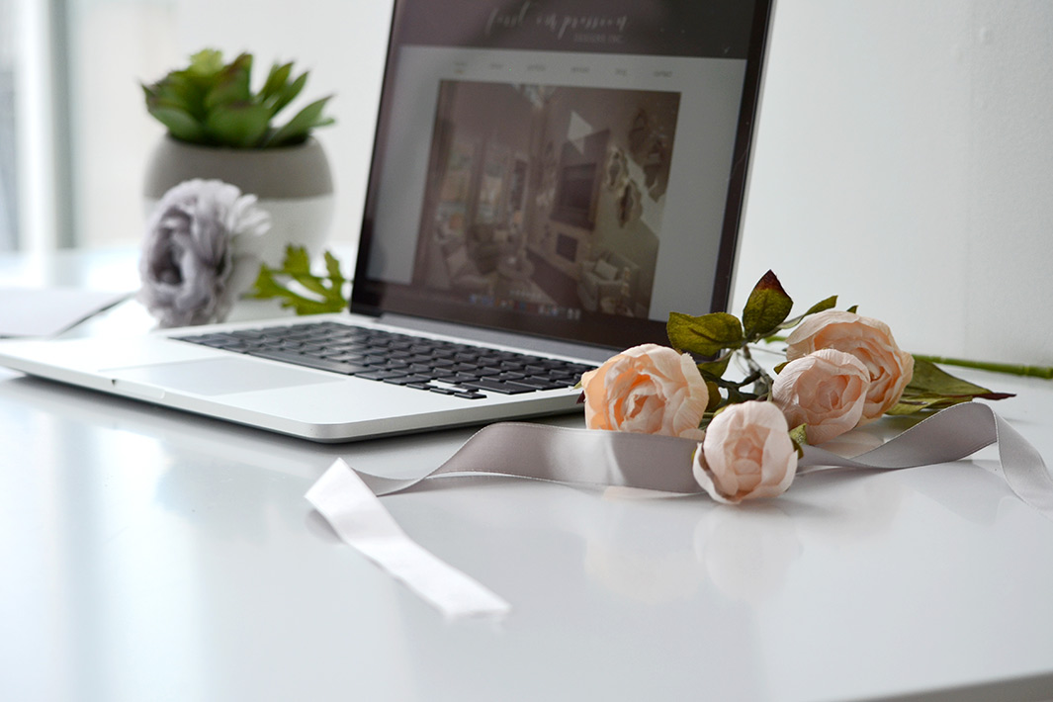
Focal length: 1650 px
Question: How long is the white ceramic pot?
Answer: 133 mm

Question: how big is the laptop trackpad lengthwise
Answer: 119 mm

Question: Which is nearer in depth, the white ceramic pot or the laptop keyboard?
Answer: the laptop keyboard

